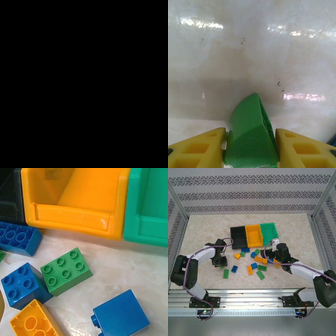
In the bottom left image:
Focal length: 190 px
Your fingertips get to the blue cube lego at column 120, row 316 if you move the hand 1.9 centimeters right, 6.8 centimeters down and 4.3 centimeters forward.
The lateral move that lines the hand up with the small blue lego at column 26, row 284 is 6.9 centimeters left.
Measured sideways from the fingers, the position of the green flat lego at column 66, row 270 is 3.3 centimeters left.
